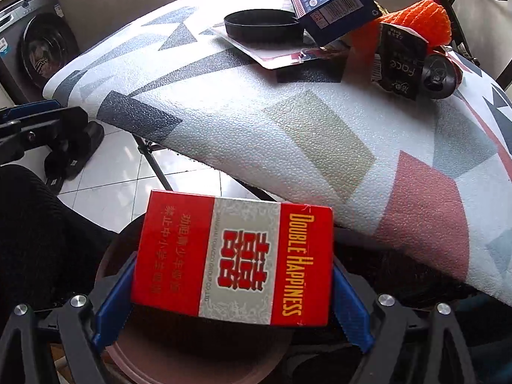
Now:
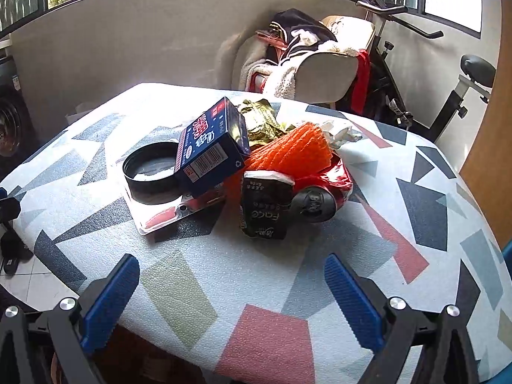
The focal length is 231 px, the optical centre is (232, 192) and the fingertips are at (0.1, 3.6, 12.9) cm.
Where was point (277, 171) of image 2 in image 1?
[411, 28]
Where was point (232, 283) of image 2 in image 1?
[379, 128]
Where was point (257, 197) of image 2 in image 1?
[397, 46]
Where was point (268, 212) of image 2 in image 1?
[405, 64]
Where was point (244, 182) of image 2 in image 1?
[384, 28]
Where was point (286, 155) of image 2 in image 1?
[417, 18]
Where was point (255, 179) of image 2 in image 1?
[394, 27]
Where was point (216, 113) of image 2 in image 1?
out of view
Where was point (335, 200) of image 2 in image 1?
[455, 79]
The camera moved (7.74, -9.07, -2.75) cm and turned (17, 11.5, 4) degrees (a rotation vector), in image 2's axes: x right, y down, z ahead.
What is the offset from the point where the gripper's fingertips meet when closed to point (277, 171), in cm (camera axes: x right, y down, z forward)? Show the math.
Match in image 1: (411, 28)
Lens distortion: too large to triangulate
Depth ~ 21.4 cm
Right of the camera = (x - centre x) * depth / focal length = (277 - 232) * 21.4 / 231 = 4.2 cm
Down from the camera = (y - centre y) * depth / focal length = (171 - 192) * 21.4 / 231 = -1.9 cm
From the fingertips = (right, down, depth) - fingertips = (4.2, -1.9, 21.4) - (0.1, 3.6, 12.9) = (4.1, -5.5, 8.5) cm
Between the fingers? no
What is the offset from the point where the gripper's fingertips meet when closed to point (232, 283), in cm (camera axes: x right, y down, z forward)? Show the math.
Match in image 1: (379, 128)
Lens distortion: too large to triangulate
Depth ~ 19.7 cm
Right of the camera ~ -0.1 cm
Down from the camera ~ 8.2 cm
From the fingertips = (right, down, depth) - fingertips = (-0.1, 8.2, 19.7) - (0.1, 3.6, 12.9) = (-0.2, 4.6, 6.8) cm
Between the fingers? no
